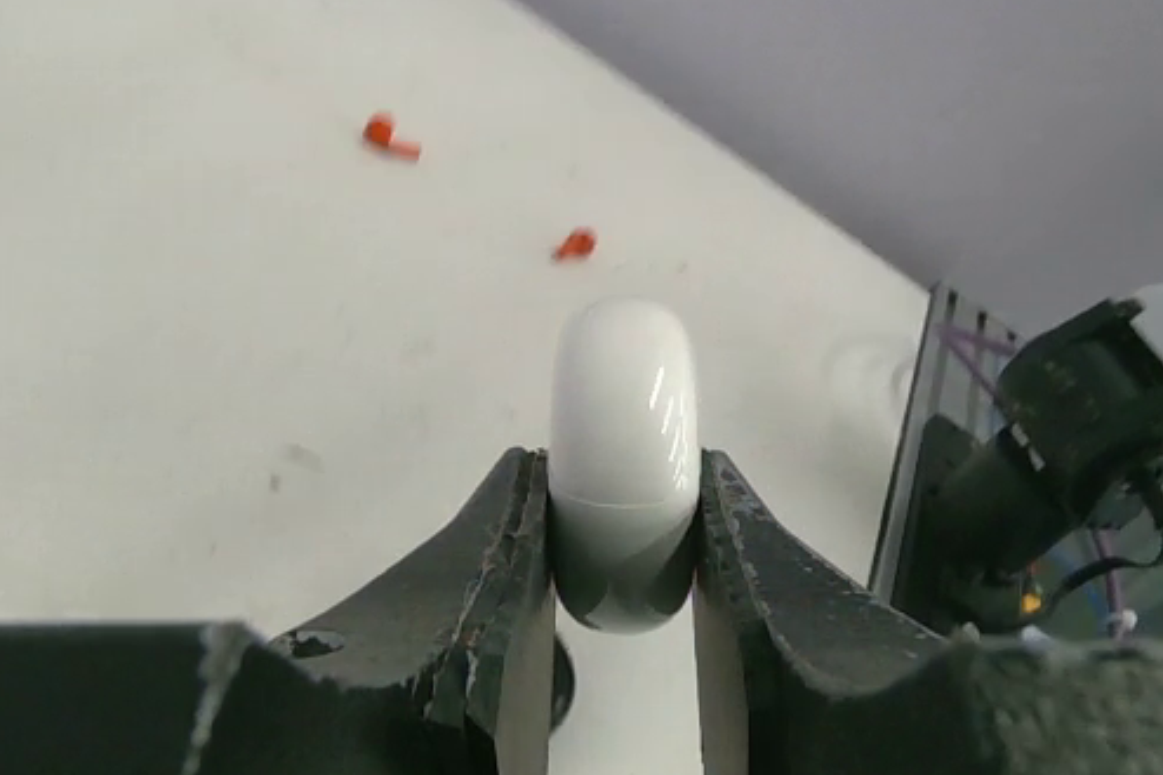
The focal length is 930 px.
the depth at the closed white pill-shaped charging case at (625,420)?
(A) 12 centimeters
(B) 20 centimeters
A
I'm curious how wide the closed white pill-shaped charging case at (625,420) is.
2 centimeters
Okay, and how long is the closed white pill-shaped charging case at (625,420)?
(A) 7 centimeters
(B) 10 centimeters
(C) 14 centimeters
(D) 5 centimeters
D
